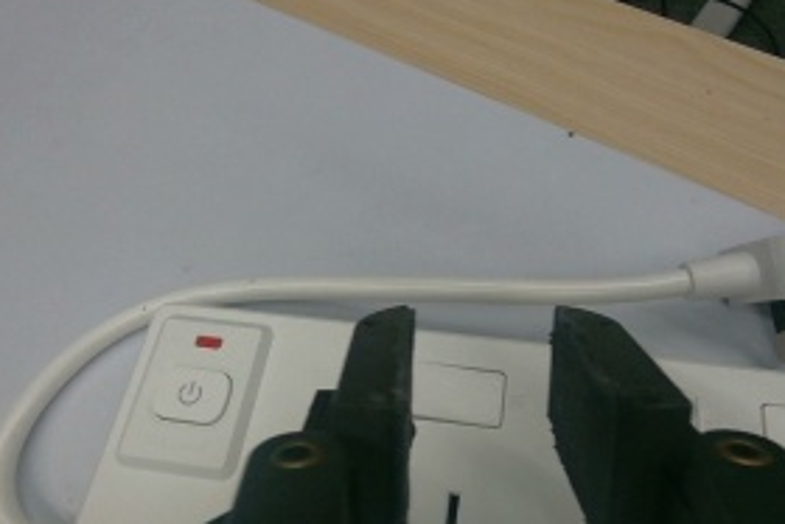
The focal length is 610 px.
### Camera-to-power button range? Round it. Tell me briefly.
The depth at the power button is 14 cm.

